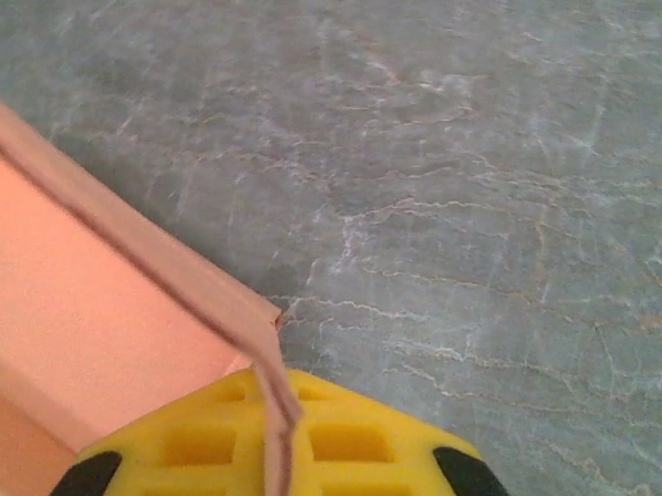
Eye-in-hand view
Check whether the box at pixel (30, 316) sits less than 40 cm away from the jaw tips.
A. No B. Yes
B.
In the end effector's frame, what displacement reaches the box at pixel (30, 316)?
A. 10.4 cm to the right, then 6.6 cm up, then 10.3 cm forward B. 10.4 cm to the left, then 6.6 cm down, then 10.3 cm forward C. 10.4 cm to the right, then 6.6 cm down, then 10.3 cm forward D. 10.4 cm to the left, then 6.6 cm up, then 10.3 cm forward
B.
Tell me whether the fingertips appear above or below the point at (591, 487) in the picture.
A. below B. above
B.
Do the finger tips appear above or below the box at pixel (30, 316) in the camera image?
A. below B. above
A.
